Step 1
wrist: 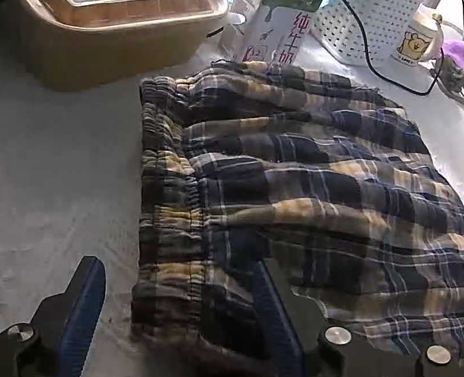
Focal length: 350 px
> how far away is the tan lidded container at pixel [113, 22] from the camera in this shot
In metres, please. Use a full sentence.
From where the picture was taken, the tan lidded container at pixel [113, 22] is about 0.192 meters away.
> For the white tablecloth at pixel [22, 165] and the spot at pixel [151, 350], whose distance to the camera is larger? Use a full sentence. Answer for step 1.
Between the white tablecloth at pixel [22, 165] and the spot at pixel [151, 350], the one lying at greater depth is the white tablecloth at pixel [22, 165].
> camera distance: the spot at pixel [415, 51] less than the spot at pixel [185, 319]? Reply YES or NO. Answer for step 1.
NO
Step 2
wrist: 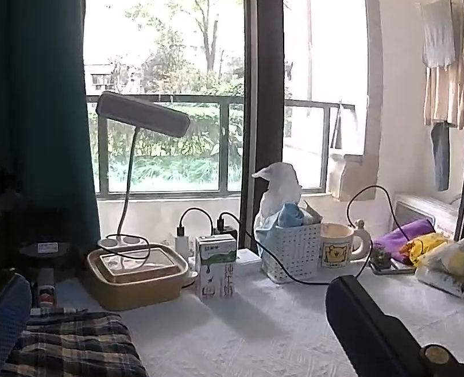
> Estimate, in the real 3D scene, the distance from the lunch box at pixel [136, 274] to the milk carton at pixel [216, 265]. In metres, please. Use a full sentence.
Measured point to point, the lunch box at pixel [136, 274] and the milk carton at pixel [216, 265] are 0.133 meters apart.
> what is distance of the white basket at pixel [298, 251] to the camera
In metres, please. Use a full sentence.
The camera is separated from the white basket at pixel [298, 251] by 0.654 meters.
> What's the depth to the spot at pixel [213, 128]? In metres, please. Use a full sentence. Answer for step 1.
The depth of the spot at pixel [213, 128] is 0.174 meters.
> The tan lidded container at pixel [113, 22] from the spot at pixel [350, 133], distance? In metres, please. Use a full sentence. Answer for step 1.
The vector from the tan lidded container at pixel [113, 22] to the spot at pixel [350, 133] has a length of 0.165 meters.
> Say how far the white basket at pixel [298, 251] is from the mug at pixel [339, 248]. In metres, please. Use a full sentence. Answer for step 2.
Measured in 3D, the distance from the white basket at pixel [298, 251] to the mug at pixel [339, 248] is 0.100 meters.
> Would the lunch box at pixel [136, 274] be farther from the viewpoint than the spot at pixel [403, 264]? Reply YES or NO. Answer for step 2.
NO
